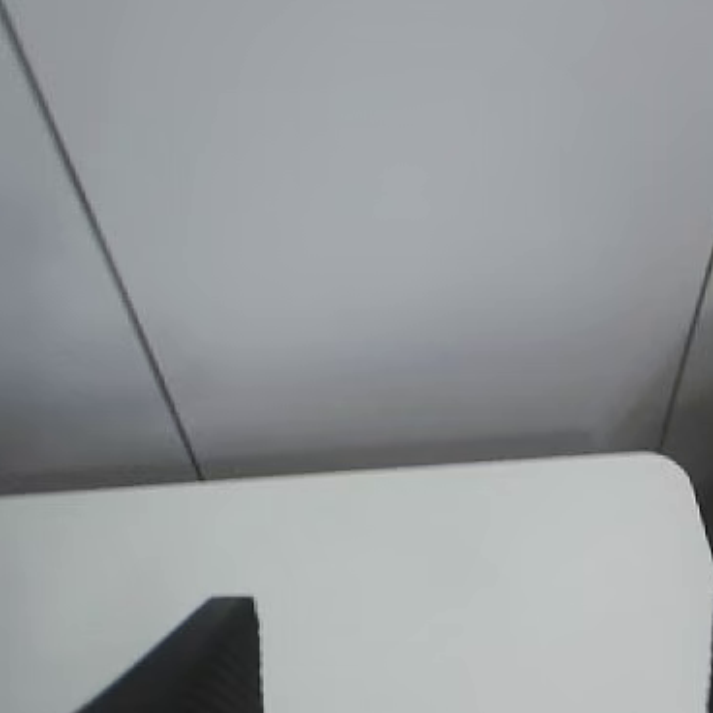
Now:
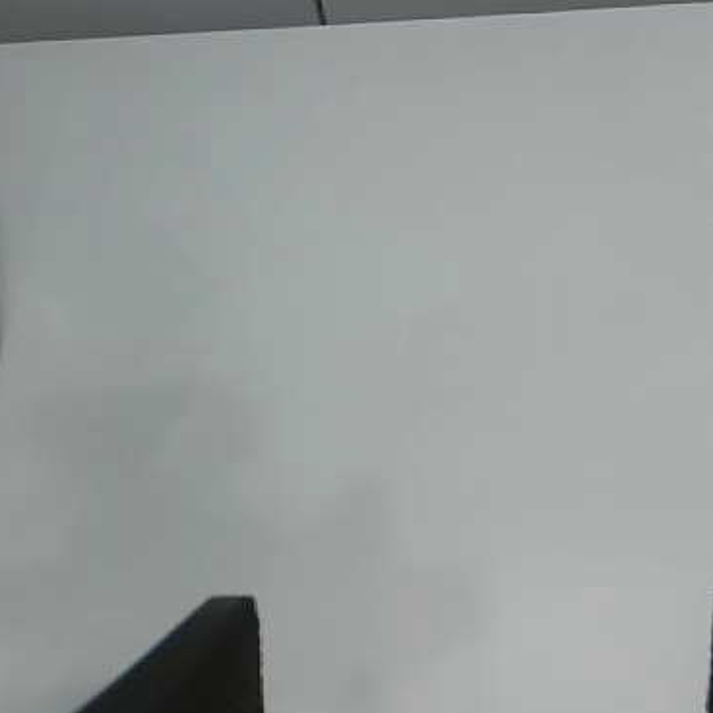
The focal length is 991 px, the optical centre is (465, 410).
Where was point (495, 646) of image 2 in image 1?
out of view
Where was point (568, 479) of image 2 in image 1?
out of view
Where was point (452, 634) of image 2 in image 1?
out of view
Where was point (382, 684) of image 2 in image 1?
out of view
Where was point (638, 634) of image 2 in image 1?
out of view
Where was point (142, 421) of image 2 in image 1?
out of view
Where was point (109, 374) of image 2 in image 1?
out of view
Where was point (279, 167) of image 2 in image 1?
out of view
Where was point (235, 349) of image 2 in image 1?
out of view
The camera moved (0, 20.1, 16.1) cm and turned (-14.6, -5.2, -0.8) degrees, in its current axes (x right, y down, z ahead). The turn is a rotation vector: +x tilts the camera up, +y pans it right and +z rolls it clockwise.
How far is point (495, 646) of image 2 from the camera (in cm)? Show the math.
Match in image 1: out of view, so can't triangulate
Depth ≈ 36.9 cm
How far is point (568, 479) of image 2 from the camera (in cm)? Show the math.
Match in image 1: out of view, so can't triangulate
Depth ≈ 41.7 cm
